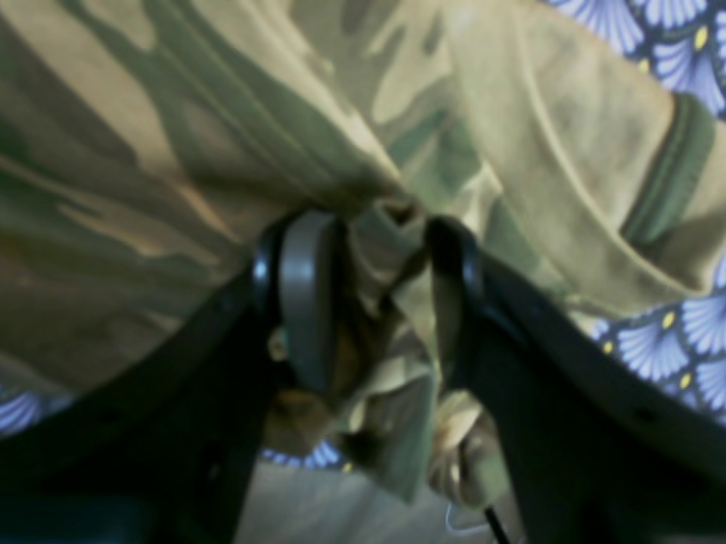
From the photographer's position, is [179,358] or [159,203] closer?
[179,358]

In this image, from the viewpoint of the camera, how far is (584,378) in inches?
2.38

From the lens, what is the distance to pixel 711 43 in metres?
0.12

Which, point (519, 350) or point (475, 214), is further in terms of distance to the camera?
point (475, 214)

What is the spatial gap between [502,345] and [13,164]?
11.0 cm

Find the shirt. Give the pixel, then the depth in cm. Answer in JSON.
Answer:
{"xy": [146, 152], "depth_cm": 9.2}

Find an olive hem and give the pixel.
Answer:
[668, 174]

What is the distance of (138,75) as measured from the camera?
88mm

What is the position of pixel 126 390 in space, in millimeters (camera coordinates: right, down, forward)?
(-35, 18, 63)

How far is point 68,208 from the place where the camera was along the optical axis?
3.87 inches

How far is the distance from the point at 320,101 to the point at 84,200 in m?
0.06

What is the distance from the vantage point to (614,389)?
5.9 centimetres

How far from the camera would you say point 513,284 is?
0.269 feet

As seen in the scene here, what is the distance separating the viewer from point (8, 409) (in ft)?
0.39

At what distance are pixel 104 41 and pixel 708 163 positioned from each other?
5.58 inches

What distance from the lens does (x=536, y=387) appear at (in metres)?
0.07

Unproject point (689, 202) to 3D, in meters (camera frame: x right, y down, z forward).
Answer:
(0.082, -0.017, 0.099)

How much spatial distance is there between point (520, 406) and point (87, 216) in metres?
0.10
